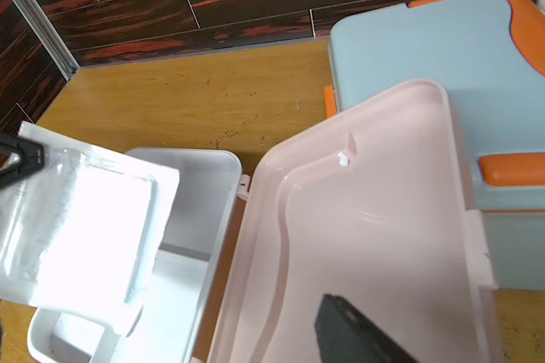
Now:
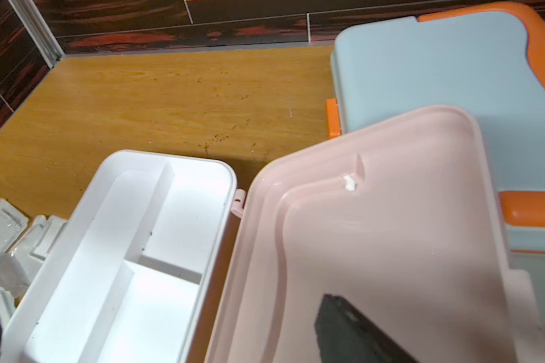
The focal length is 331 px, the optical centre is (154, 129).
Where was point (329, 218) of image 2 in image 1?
[325, 194]
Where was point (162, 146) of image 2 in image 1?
[175, 146]
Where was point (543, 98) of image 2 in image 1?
[523, 69]
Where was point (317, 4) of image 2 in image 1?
[319, 0]
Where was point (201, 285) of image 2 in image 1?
[210, 263]
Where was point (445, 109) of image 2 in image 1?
[420, 83]
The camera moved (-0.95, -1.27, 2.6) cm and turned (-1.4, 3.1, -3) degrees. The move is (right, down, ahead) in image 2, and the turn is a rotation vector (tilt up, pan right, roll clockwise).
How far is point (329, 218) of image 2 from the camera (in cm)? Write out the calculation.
In image 1: (325, 194)
Lens distortion: small
Without the rotation = (325, 194) rotated by (1.4, -3.1, 3) degrees = (299, 192)
Shift in x = 299 - 329 = -30 px
Pixels from centre = 299 - 154 = 145 px
Depth = (focal length · move right - pixels from centre · move ahead) / shift = (331 · (-0.95) - 145 · 2.6) / (-30) = (-314.45 - 377) / (-30) = -691.45 / (-30) = 23.0 cm
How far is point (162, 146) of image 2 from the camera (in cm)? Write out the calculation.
In image 1: (175, 146)
Lens distortion: small
Without the rotation = (175, 146) rotated by (1.4, -3.1, 3) degrees = (156, 138)
Shift in y = 138 - 146 = -8 px, too small to triangulate
Depth ≈ 54.9 cm
